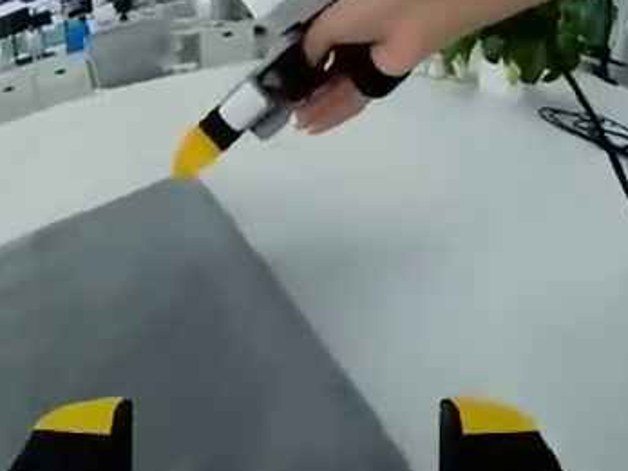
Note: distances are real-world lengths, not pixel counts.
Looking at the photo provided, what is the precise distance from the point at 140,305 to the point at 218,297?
0.06 metres

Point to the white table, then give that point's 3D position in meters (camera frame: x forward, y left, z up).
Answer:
(460, 223), at (0.332, -0.133, 0.010)

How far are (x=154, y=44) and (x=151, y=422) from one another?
2526 millimetres

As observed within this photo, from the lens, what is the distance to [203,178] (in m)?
0.41

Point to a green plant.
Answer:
(532,33)

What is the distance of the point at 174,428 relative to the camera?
0.17 meters

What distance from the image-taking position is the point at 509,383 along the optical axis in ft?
0.64

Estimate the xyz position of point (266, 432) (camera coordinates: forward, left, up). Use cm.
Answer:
(17.8, 2.3, -10.1)

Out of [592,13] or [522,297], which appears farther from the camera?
[592,13]

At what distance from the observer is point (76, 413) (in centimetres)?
8.5

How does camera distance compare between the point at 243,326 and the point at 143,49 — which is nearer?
the point at 243,326

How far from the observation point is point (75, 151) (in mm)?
513

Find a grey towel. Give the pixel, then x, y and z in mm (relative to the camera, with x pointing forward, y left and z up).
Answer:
(116, 368), at (204, 121, -83)

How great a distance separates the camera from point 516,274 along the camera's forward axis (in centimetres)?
27.3

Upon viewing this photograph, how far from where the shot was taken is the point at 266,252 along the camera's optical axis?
300 millimetres

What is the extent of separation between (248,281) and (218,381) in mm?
85

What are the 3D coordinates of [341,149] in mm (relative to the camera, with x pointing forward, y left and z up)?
(467, -34, 106)

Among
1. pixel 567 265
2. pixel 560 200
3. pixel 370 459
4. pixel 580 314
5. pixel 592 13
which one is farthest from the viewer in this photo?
pixel 592 13

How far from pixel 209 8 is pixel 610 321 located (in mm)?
3750

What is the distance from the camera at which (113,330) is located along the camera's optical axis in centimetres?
22.9
